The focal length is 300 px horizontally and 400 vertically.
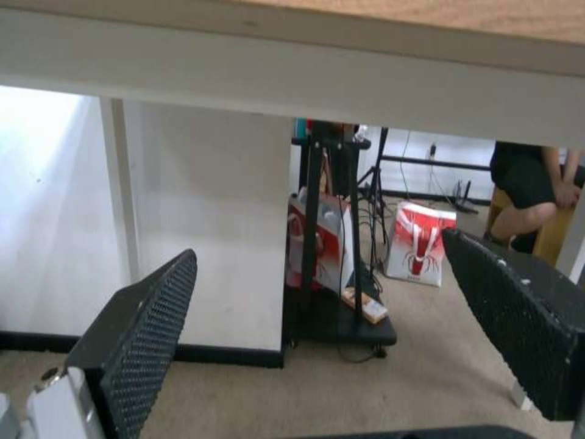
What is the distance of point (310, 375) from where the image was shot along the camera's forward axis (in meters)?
0.98

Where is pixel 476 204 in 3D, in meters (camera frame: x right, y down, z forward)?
(1.868, -0.154, 3.031)

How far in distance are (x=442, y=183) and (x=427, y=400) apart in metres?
2.38

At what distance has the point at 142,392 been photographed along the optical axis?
0.08 meters

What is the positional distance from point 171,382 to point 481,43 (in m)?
0.98

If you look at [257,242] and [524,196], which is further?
[524,196]

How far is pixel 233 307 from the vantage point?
3.079 feet

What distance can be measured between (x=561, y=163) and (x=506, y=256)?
7.074 ft

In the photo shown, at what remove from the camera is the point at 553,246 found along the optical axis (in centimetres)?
171.8

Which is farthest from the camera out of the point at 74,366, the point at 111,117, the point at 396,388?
the point at 396,388

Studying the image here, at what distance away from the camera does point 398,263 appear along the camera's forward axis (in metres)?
1.56

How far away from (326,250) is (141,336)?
3.428 ft

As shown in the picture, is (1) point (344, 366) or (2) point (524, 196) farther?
(2) point (524, 196)

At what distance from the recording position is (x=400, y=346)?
3.744 feet

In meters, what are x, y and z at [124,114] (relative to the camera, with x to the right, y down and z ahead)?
(-0.452, -0.220, 0.783)

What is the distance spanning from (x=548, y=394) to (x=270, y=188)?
794 millimetres

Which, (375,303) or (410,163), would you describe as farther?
(410,163)

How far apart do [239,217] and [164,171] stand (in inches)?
9.00

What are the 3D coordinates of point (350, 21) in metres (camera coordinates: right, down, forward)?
(0.031, -0.082, 0.160)

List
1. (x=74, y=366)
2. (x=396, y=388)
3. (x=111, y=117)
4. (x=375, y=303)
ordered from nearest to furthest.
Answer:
(x=74, y=366)
(x=111, y=117)
(x=396, y=388)
(x=375, y=303)

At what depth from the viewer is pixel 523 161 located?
1.64 metres

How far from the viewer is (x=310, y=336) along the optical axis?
1.03 meters

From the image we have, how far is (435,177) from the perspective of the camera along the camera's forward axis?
2.94 m
